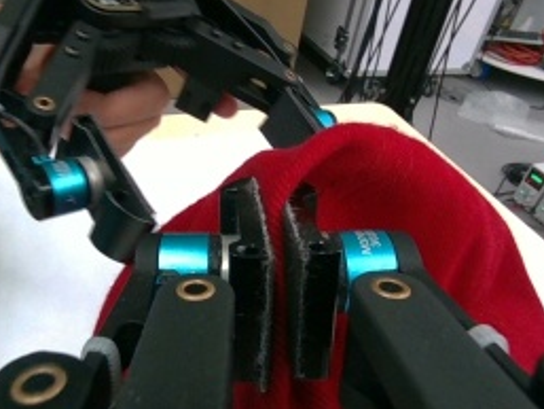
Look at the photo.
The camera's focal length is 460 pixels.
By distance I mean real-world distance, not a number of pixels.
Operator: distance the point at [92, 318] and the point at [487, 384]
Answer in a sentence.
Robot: A straight line from the point at [92, 318] to the point at [487, 384] would be 33.1 cm long.
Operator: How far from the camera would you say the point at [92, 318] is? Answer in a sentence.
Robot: From the look of it, the point at [92, 318] is 33.5 cm from the camera.
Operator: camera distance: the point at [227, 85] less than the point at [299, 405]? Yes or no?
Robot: No
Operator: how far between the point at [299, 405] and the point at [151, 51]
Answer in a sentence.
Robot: A string stretched from the point at [299, 405] to the point at [151, 51] would measure 14.5 cm.
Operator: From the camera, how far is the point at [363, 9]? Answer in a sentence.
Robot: Along the camera's viewing axis, the point at [363, 9] is 198.3 cm out.
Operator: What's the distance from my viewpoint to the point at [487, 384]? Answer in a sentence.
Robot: Looking through the camera, the point at [487, 384] is about 5.3 cm away.
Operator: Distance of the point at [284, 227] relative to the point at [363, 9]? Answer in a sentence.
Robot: The estimated distance from the point at [284, 227] to the point at [363, 9] is 209.6 cm.
